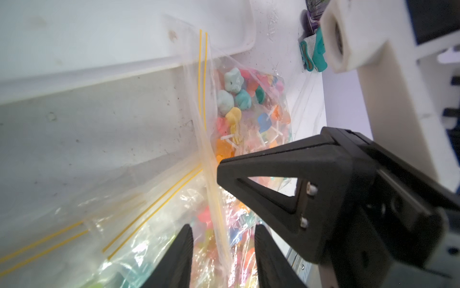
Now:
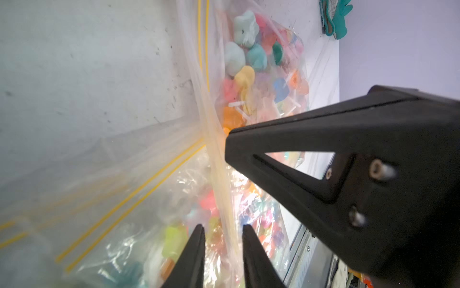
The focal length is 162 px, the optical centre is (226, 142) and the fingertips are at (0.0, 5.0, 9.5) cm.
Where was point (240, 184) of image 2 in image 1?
[230, 201]
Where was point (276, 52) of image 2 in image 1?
[259, 94]
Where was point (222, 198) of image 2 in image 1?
[215, 212]
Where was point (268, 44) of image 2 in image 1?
[252, 89]
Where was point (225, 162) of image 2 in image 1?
[217, 183]
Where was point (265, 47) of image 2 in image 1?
[249, 91]
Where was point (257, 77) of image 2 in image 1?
[244, 115]
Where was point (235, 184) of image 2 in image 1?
[226, 201]
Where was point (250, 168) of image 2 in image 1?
[234, 188]
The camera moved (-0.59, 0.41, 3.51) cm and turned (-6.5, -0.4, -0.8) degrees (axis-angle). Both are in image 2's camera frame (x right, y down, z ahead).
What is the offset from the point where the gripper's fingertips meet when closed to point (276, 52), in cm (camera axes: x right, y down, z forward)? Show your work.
In image 1: (259, 94)
Lens distortion: small, but non-square pixels can throw off triangulation
Depth by eye ≈ 15.6 cm
Right of the camera ≈ 4.9 cm
Down from the camera ≈ -8.1 cm
Offset = (right, down, depth) - fingertips = (4.9, -8.1, 15.6) - (0.0, 5.0, 9.5) = (4.9, -13.1, 6.1) cm
Between the fingers? no
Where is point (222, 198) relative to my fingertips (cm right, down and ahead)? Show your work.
In image 1: (215, 212)
Lens distortion: small
Without the rotation = (215, 212) rotated by (6.5, 0.4, 0.8) degrees = (216, 191)
Disparity in y = 191 - 198 = -7 px, too small to triangulate
Depth by eye ≈ 13.1 cm
Right of the camera ≈ -0.3 cm
Down from the camera ≈ 4.3 cm
Offset = (right, down, depth) - fingertips = (-0.3, 4.3, 13.1) - (0.0, 5.0, 9.5) = (-0.3, -0.7, 3.6) cm
Between the fingers? no
